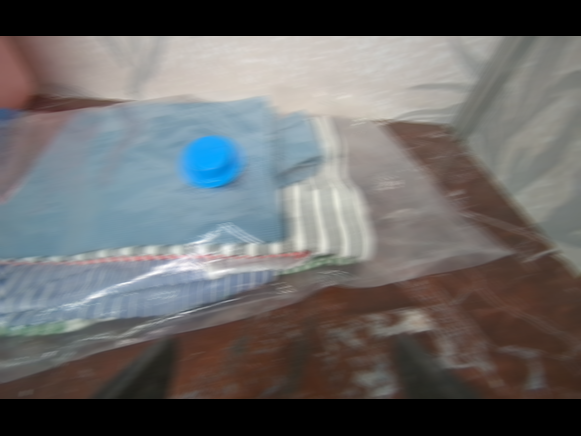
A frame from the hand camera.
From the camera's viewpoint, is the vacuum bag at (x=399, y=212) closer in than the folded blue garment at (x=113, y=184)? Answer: nope
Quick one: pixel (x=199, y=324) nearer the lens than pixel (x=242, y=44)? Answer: yep
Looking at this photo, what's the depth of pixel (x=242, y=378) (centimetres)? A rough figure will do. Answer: Estimated at 14 cm.
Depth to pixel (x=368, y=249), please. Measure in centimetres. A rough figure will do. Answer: Looks like 18 cm.
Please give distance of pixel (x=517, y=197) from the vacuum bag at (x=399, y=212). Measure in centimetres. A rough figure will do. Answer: 21 cm or so.
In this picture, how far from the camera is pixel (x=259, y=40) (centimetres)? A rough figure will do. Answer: Close to 35 cm.
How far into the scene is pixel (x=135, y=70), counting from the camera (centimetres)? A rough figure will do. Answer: Looks like 38 cm.
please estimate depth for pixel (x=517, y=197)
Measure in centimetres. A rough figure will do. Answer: I'd estimate 32 cm.
